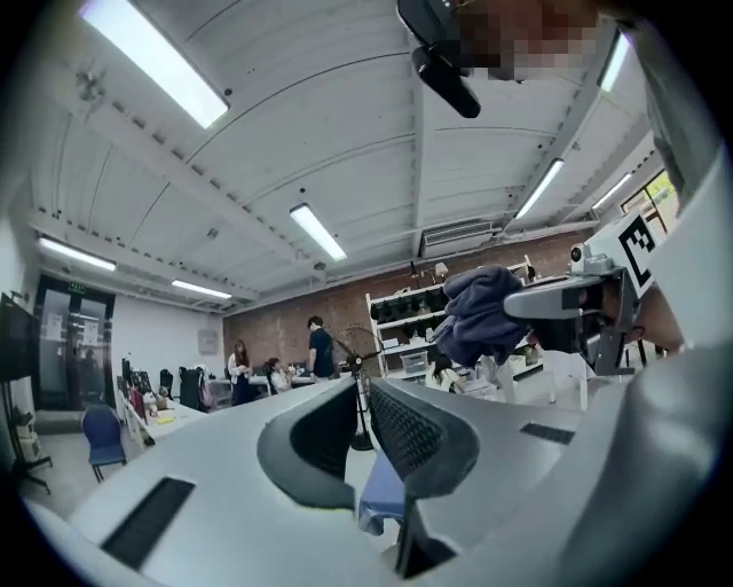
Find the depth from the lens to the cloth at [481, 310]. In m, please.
The camera is 0.170 meters from the cloth at [481, 310].

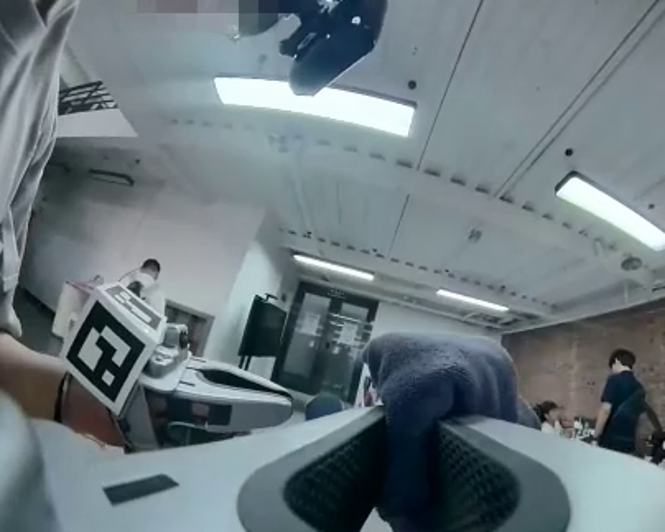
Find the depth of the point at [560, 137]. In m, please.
The camera is 1.114 meters from the point at [560, 137].

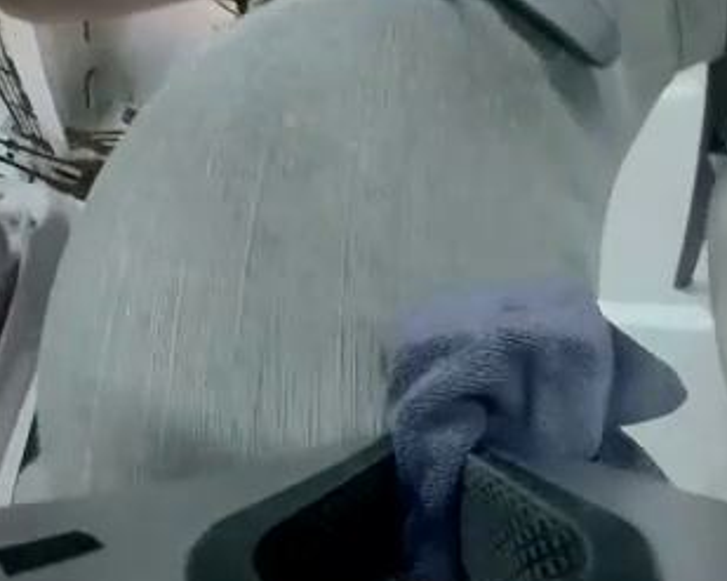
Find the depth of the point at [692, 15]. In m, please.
The camera is 0.148 meters from the point at [692, 15].

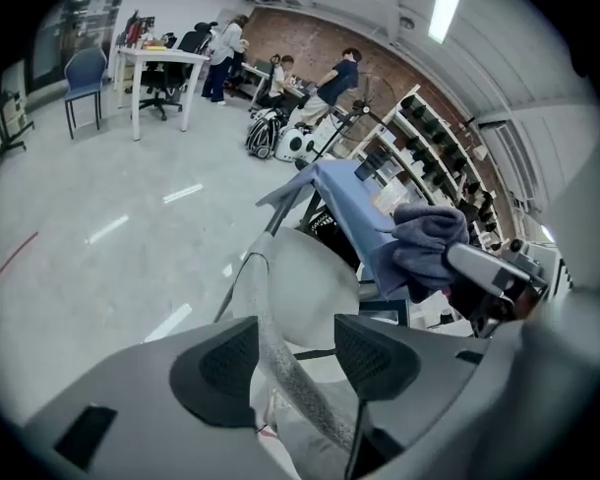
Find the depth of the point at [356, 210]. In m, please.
The camera is 0.446 meters from the point at [356, 210].

